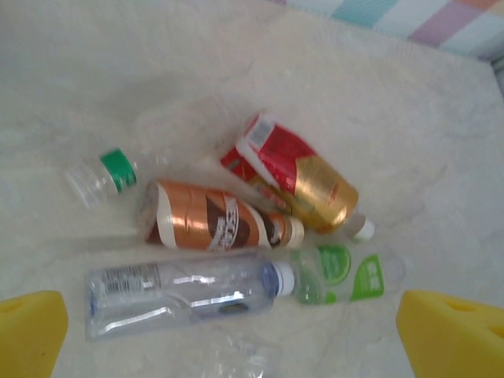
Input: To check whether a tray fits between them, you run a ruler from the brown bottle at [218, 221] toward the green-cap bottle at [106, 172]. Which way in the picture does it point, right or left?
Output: Left.
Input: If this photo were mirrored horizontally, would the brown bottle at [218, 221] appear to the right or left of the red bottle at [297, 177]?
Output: Right.
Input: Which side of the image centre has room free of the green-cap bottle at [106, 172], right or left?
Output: Right.
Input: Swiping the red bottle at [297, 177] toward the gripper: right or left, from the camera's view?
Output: Left.
